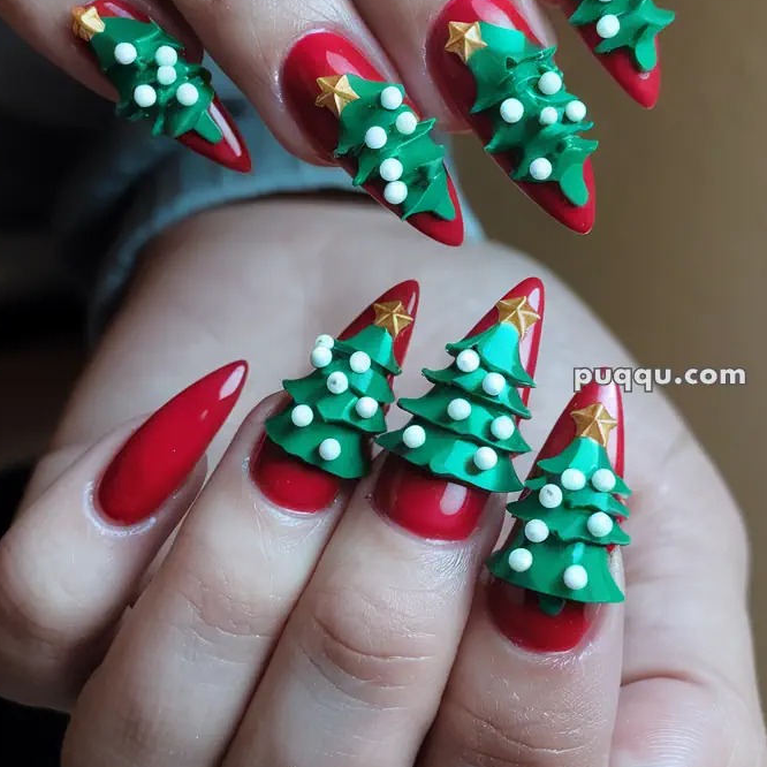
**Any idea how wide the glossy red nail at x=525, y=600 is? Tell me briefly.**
I'd estimate 1.0 centimetres.

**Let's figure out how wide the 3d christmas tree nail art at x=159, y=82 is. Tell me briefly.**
Just about 0.9 centimetres.

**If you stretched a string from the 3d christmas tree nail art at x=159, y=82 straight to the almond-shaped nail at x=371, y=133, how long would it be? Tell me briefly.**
2.3 centimetres or so.

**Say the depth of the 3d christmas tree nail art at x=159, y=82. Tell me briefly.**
Somewhere near 14.9 centimetres.

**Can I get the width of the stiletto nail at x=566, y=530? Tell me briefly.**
Maybe 1.2 centimetres.

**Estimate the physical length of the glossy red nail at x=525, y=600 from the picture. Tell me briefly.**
It's about 2.8 centimetres long.

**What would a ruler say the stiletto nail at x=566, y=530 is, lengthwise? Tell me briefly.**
Probably 2.7 centimetres.

